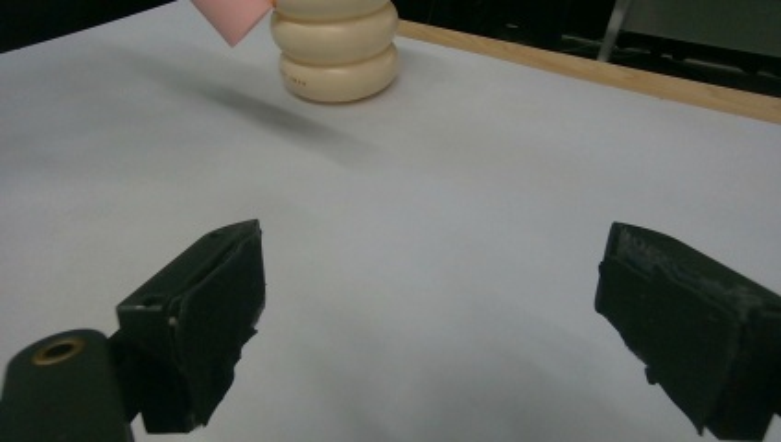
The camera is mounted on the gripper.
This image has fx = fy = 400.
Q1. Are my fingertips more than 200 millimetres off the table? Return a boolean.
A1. false

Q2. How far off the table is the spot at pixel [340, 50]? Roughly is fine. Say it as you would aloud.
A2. forty-seven millimetres

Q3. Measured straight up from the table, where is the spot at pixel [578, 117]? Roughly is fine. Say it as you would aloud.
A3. zero millimetres

